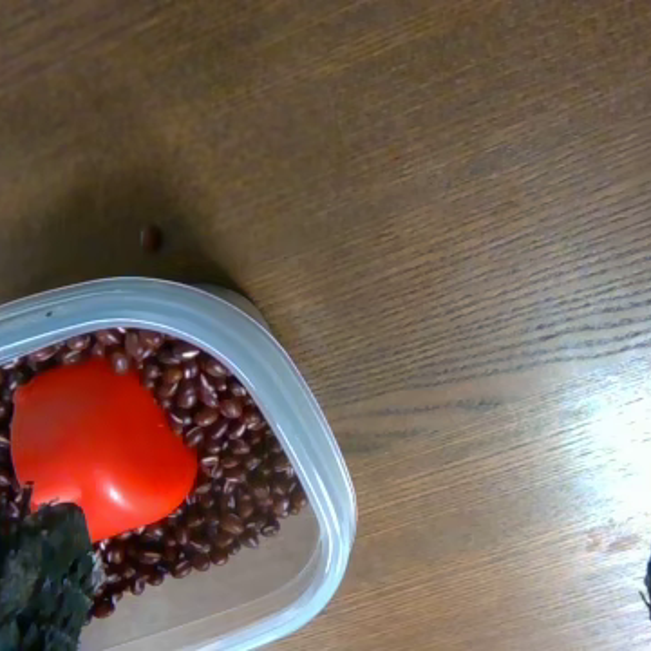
If a wipe transition reveals the image starting from the left edge, is the gripper revealed after or before the beans?
After.
From the camera's view, to sweep the beans away from the gripper, do you sweep to the right?
No.
